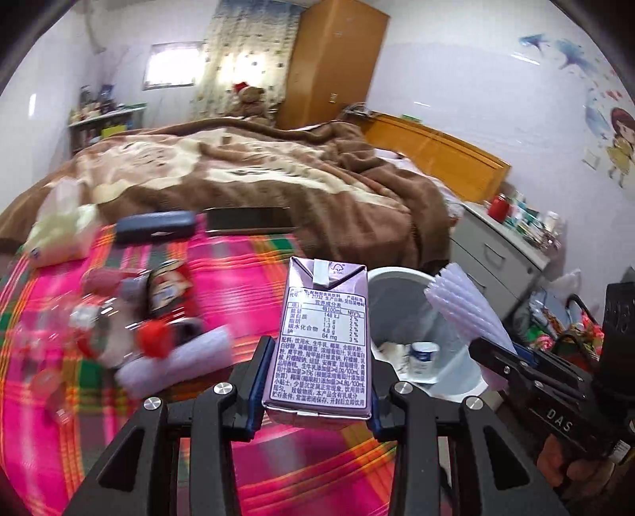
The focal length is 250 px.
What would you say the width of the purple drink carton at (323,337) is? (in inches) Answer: Approximately 1.4 inches.
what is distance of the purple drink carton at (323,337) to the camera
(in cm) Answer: Approximately 9.2 centimeters.
